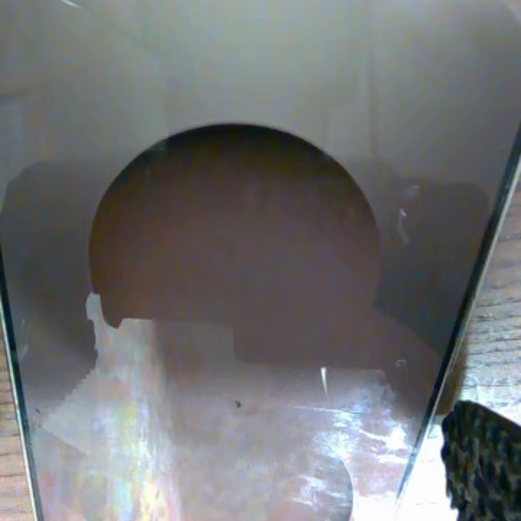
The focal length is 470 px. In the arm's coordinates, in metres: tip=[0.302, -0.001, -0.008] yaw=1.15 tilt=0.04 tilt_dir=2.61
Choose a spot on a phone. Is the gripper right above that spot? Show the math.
Phone: pixel (248, 154)
Spot straight below the gripper: (220, 427)
Error right in the image ~ 0.004 m
Error up in the image ~ 0.055 m
Image right, in the arm's axes = (cos(yaw), sin(yaw)) = (cos(1.15), sin(1.15)) = (0.408, 0.913)
Image up, in the arm's axes = (-sin(yaw), cos(yaw)) = (-0.913, 0.408)
Move = error right * image right + error up * image up = 0.004 * (0.408, 0.913) + 0.055 * (-0.913, 0.408) = (-0.049, 0.026) m
New position = tip + move = (0.302, -0.001) + (-0.049, 0.026) = (0.253, 0.025) m
Distance to move = sqrt((-0.049)**2 + 0.026**2) = 0.055 m
Lined up (within 0.02 m)? 0.055 >= 0.02, so no
